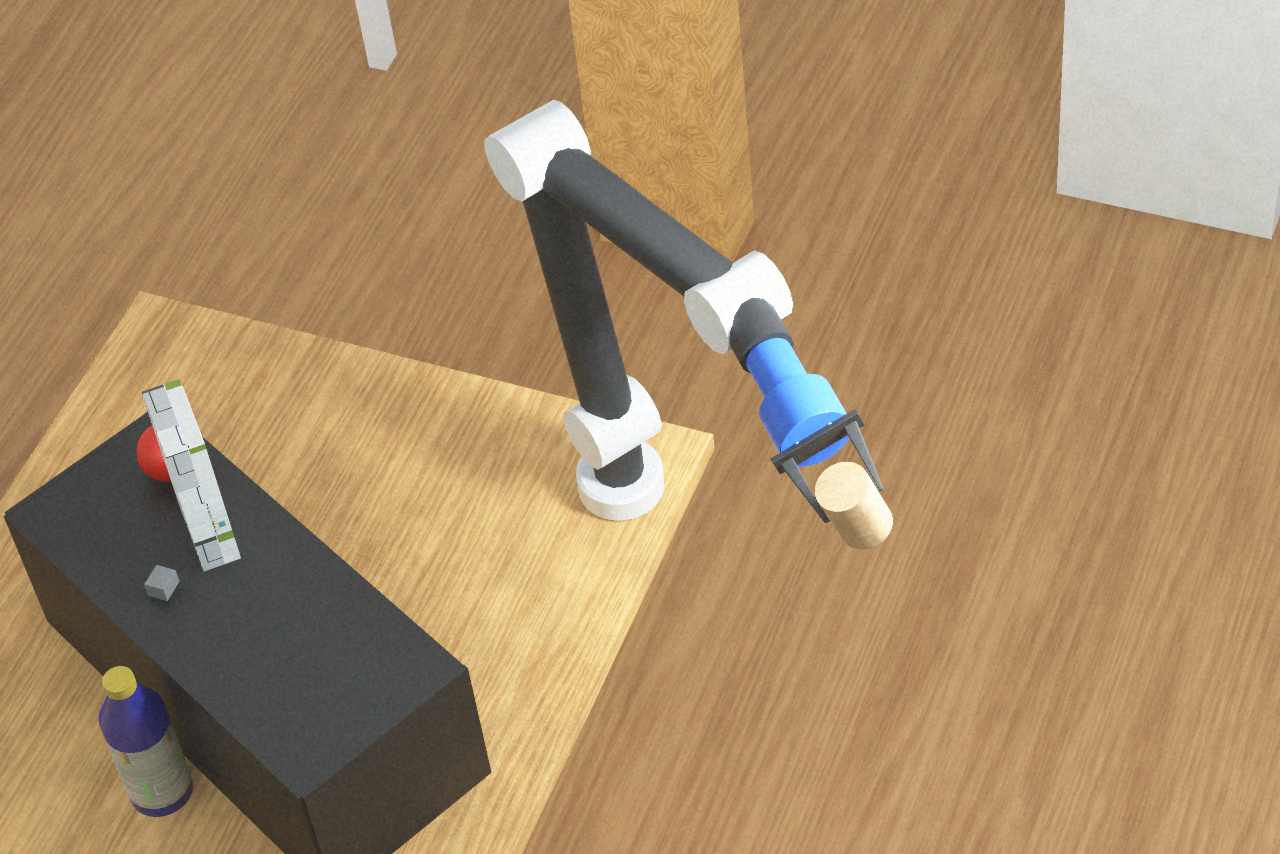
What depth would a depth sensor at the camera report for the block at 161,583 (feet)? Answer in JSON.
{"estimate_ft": 8.8}

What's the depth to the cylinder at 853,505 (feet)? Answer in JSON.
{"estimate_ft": 8.0}

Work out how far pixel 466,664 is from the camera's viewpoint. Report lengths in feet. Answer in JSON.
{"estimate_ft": 9.4}

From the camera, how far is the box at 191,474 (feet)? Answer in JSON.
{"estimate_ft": 8.6}

